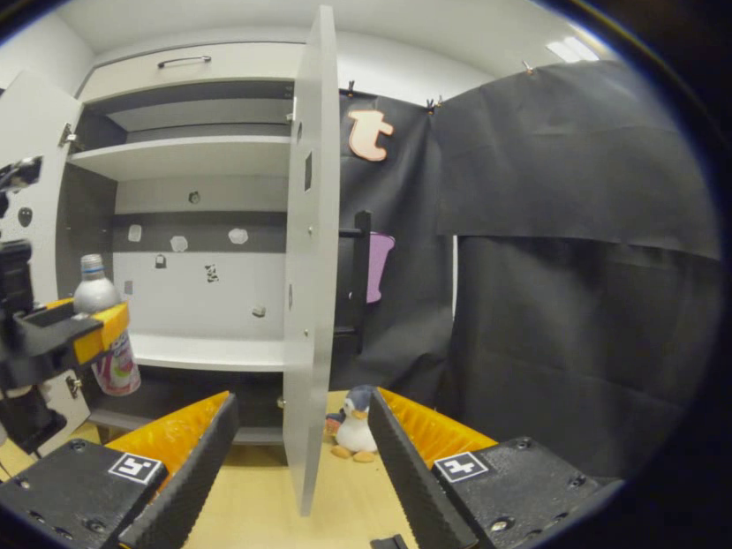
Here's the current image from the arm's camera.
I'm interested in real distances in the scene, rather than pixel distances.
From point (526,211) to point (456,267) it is 47 cm.
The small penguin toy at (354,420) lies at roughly 58 cm from the camera.
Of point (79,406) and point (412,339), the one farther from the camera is point (412,339).
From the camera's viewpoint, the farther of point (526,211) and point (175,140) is point (526,211).
